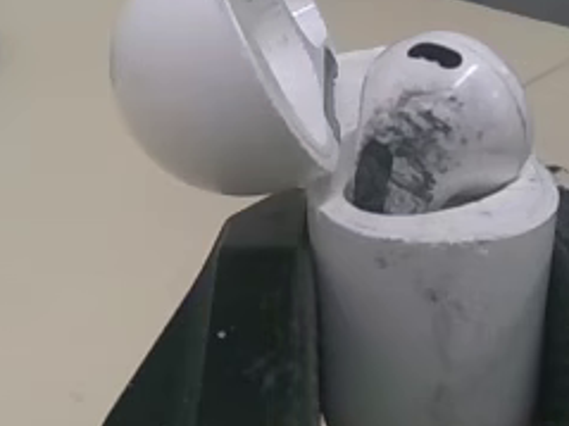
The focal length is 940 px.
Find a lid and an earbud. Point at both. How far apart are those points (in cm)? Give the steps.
Lid: at (222, 58), depth ~ 7.3 cm
Earbud: at (444, 122), depth ~ 7.3 cm
Difference across the image ~ 1.8 cm
Depth difference = 7.3 - 7.3 = 0.0 cm
Distance = sqrt(difference across the image**2 + depth difference**2) = sqrt(1.8**2 + 0.0**2) = 1.8 cm
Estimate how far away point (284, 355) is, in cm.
6.5
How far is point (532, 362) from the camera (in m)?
0.078
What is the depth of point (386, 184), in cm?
7.4
